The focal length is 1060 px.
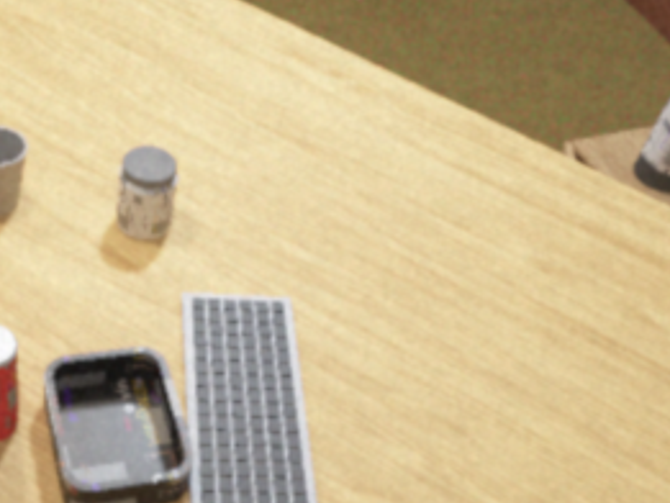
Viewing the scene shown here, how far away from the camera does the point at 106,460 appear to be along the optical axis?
107.6 centimetres

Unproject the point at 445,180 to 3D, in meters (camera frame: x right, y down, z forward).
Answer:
(0.150, -0.097, 1.512)

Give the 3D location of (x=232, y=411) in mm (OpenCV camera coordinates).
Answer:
(-111, 173, 1137)

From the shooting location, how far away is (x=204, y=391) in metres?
1.15

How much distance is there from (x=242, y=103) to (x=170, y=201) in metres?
0.30

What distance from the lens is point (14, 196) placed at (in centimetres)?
127.5

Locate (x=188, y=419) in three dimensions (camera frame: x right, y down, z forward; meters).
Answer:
(-0.157, 0.180, 1.123)

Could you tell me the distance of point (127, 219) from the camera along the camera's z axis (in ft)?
4.22

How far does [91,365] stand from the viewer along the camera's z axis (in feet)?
3.65

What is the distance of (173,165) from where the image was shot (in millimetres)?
1268

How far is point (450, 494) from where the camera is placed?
3.761 feet

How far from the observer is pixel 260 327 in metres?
1.23

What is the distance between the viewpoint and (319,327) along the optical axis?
1272mm
